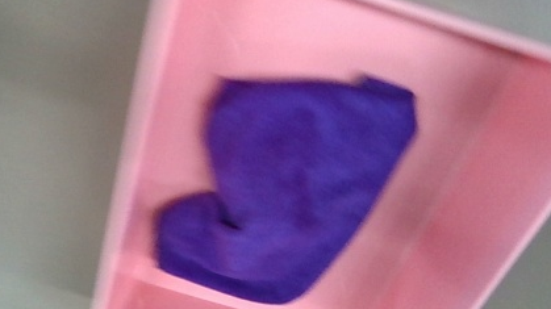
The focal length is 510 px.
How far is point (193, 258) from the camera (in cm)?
43.7
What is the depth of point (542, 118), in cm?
31.3
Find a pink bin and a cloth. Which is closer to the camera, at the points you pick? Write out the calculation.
Pink bin: pixel (150, 112), depth ≈ 29.8 cm
Cloth: pixel (288, 190), depth ≈ 37.4 cm
Compare the depths: 29.8 < 37.4
Closer: pink bin
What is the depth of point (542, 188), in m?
0.296
